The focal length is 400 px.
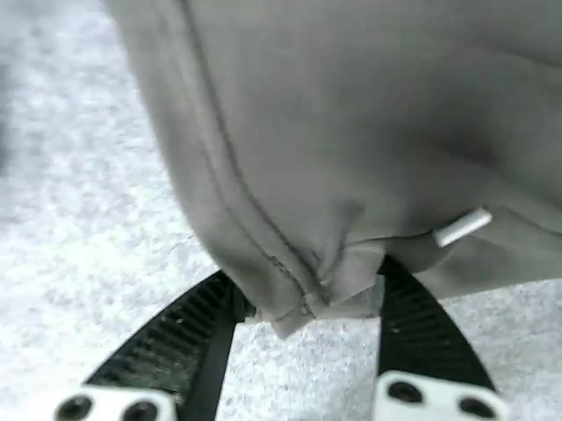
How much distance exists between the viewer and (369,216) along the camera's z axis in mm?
132

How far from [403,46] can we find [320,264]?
0.075m

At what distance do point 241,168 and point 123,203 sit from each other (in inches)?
1.87

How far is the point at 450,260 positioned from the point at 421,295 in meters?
0.041

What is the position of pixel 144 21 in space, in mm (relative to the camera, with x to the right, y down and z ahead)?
(-33, -48, 105)

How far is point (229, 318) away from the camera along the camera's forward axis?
0.112 meters

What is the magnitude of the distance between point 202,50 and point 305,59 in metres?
0.027

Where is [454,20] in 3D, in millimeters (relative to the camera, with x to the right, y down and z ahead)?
(47, -47, 102)

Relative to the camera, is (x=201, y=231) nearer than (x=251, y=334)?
Yes

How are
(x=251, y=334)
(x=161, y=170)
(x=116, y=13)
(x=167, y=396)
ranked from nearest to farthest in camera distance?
(x=167, y=396), (x=116, y=13), (x=161, y=170), (x=251, y=334)

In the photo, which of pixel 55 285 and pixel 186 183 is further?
pixel 55 285

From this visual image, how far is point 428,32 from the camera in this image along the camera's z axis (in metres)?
0.104

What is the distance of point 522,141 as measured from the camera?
0.119 metres

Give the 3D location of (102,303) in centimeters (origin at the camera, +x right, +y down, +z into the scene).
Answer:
(-7.0, 4.1, 16.7)

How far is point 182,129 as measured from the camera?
11.9cm

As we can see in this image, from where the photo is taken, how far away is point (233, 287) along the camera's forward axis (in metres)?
0.118

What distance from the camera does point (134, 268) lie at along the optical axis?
15.8 centimetres

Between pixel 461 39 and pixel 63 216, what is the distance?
0.454ft

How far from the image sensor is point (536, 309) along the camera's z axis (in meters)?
0.177

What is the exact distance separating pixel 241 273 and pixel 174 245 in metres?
0.038

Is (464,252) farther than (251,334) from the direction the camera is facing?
No

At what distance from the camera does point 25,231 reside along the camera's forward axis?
0.147 m

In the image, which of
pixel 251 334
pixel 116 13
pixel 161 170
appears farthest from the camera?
pixel 251 334
